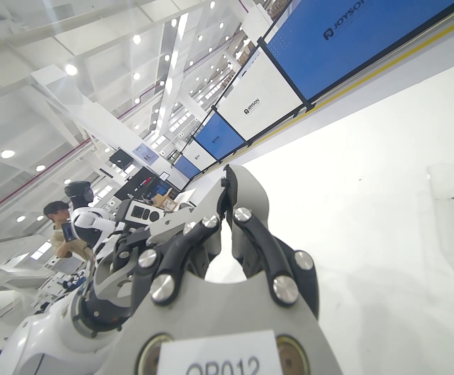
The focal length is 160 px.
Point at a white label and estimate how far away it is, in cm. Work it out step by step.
Position in the image: (251, 353)
Opposite edges: (160, 352), (277, 352)
Size in the image = 277 − 160 = 117 px
Actual size ≈ 3.2 cm
Distance from the camera = focal length × actual size / size in the image = 160 × 3.2 / 117 = 4.4 cm
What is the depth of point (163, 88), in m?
5.441
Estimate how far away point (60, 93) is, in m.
2.921
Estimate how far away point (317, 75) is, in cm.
178.5
